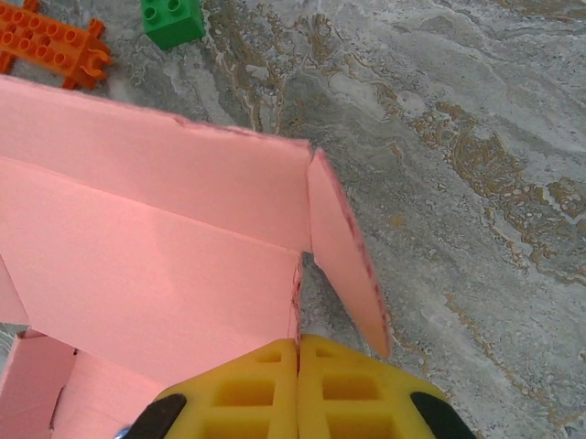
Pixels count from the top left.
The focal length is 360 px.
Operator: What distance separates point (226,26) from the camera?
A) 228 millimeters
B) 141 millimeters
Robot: A
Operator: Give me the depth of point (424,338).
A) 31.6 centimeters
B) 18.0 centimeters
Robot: B
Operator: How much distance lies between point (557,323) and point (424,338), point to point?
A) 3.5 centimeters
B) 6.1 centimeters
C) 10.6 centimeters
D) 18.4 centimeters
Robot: B
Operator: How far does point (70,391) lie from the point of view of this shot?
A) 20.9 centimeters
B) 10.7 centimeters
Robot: A
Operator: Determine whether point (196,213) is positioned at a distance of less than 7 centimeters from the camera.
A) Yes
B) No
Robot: B
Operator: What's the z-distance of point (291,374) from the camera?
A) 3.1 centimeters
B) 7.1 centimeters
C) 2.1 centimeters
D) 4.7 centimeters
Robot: B
